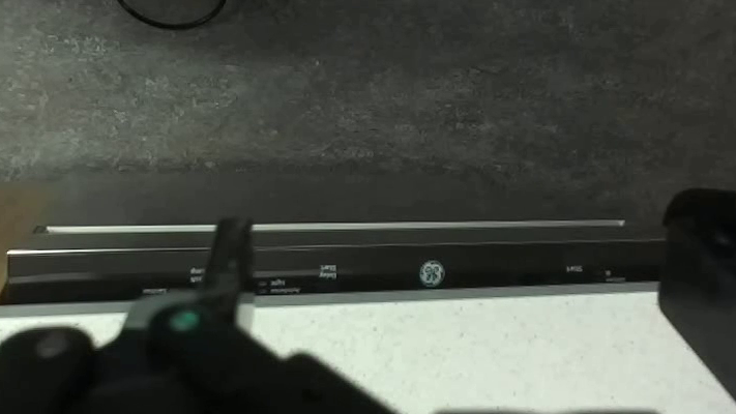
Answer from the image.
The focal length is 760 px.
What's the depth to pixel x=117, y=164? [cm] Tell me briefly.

The camera sees pixel x=117, y=164 at a depth of 137.7cm.

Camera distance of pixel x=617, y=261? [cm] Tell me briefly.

Pixel x=617, y=261 is at a depth of 65.9cm.

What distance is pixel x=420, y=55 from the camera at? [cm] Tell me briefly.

Pixel x=420, y=55 is at a depth of 150.3cm.

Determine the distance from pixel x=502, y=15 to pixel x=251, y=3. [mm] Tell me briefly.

distance from pixel x=502, y=15 to pixel x=251, y=3 is roughly 511mm

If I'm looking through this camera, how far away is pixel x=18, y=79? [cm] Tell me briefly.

The range from the camera to pixel x=18, y=79 is 131.2cm.

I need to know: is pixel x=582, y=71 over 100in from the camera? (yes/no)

no

